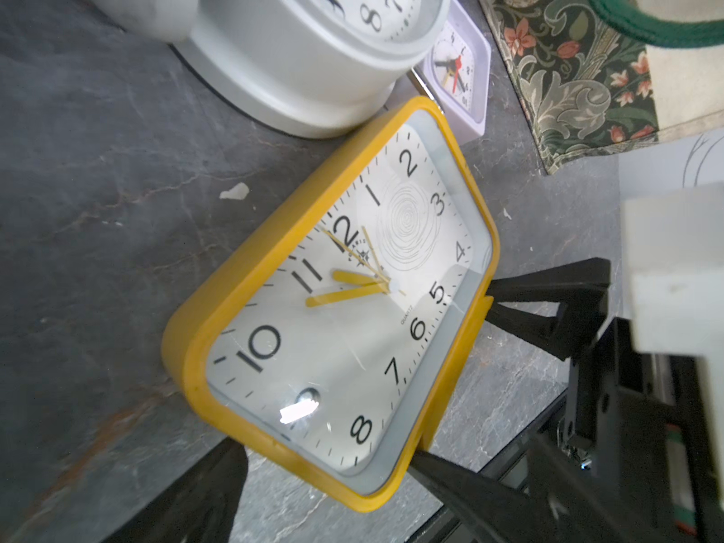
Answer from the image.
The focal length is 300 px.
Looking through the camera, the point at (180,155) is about twelve centimetres away.
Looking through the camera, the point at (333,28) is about ten centimetres away.
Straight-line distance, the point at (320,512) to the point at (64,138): seventeen centimetres.
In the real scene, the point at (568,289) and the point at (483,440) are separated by fourteen centimetres, point to point.
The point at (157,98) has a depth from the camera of eleven centimetres.
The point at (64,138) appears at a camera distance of ten centimetres.
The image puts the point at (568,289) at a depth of fifteen centimetres.
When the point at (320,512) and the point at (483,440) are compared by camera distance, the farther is the point at (483,440).
